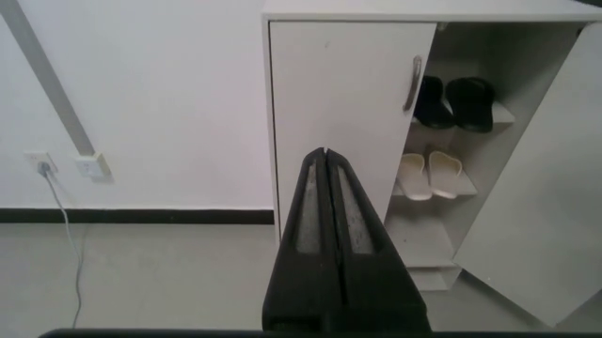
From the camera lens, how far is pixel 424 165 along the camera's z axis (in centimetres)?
88.4

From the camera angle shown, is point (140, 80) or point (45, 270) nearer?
point (140, 80)

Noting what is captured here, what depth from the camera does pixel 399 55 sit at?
1.653 ft

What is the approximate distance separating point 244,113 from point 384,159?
442mm

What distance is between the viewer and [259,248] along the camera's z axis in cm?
110.6

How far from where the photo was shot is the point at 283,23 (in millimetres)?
464

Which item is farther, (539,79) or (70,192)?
(70,192)

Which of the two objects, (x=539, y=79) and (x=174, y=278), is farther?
(x=174, y=278)

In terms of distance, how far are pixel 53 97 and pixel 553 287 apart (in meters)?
1.38

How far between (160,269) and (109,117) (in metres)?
0.52

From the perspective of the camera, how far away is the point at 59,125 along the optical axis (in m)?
0.91

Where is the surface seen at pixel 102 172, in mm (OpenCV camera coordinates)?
(-641, 0, 999)

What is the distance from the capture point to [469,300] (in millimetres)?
1001

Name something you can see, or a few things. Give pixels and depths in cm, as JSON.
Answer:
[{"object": "shut door", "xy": [343, 103], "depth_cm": 55.4}]

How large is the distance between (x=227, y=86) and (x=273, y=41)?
0.40 m

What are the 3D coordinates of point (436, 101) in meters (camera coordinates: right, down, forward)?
(0.306, -0.158, 0.693)

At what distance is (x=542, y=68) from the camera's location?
59.8 cm

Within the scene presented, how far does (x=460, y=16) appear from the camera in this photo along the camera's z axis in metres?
0.46
